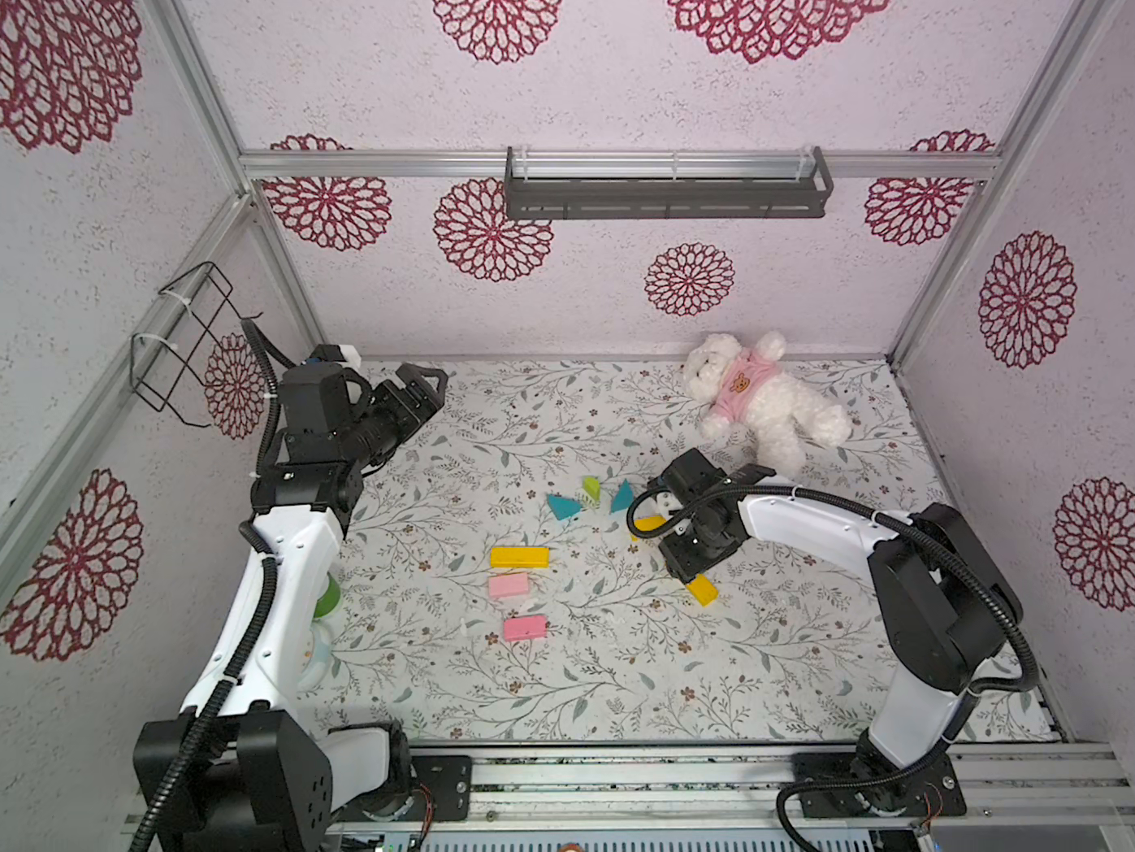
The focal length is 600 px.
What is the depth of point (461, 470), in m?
1.07
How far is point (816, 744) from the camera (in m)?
0.80
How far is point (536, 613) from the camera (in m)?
0.90
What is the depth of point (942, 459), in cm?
113.7
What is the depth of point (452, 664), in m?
0.86
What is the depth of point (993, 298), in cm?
101.2
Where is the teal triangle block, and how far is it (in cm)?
(565, 508), 102.2 cm
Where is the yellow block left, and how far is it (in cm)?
(504, 557), 95.5 cm
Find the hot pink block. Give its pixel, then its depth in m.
(535, 628), 0.880 m
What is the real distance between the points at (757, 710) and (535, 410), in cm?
62.3
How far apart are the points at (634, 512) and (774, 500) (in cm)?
24.3
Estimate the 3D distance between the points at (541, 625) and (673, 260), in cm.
67.6
